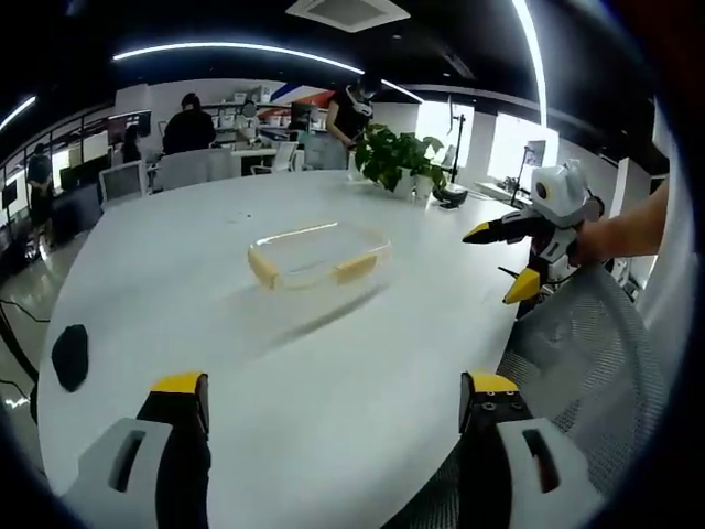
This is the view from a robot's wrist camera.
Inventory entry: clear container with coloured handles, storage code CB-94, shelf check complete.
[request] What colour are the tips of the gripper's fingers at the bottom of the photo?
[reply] The tips of the gripper's fingers are yellow.
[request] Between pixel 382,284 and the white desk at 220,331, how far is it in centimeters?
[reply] approx 23.9 cm
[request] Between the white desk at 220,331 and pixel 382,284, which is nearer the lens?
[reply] The white desk at 220,331 is the nearer one.
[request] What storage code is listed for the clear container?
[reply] The storage code listed is CB-94.
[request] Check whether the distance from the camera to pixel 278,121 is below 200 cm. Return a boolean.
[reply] False
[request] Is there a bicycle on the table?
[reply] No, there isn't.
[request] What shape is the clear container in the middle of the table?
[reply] The clear container is roughly rectangular with rounded corners.
